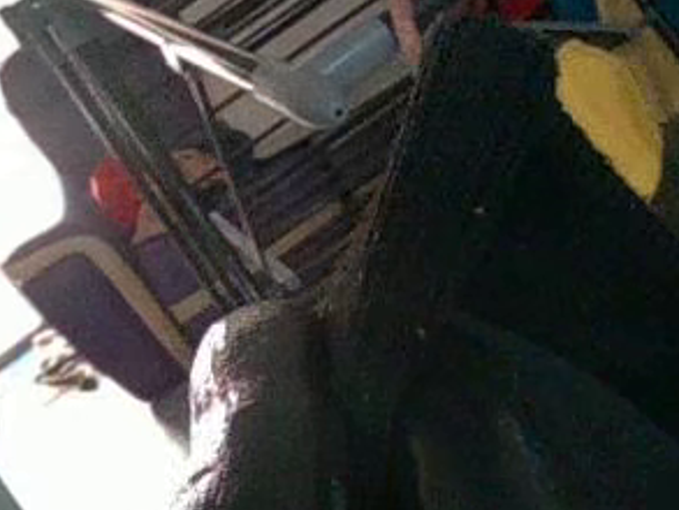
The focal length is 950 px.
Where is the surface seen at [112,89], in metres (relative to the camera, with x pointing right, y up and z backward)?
(-0.249, 0.180, -1.012)

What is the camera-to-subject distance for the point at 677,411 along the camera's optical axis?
101 millimetres

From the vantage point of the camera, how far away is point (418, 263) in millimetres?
72

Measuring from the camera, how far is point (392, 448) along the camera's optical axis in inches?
2.66

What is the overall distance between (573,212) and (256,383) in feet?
0.128

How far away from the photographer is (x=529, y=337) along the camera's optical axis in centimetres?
9.4

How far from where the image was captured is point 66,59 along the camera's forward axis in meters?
1.006

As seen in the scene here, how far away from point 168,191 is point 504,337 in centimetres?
105.3

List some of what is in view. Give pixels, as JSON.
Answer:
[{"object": "garment", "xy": [578, 499]}]

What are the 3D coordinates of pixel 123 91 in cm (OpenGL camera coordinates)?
(-23.7, 17.9, -101.7)

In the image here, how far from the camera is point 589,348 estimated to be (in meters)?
0.098

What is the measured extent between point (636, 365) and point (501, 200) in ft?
0.120

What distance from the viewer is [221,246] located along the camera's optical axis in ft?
3.606

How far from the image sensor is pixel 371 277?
0.240 ft
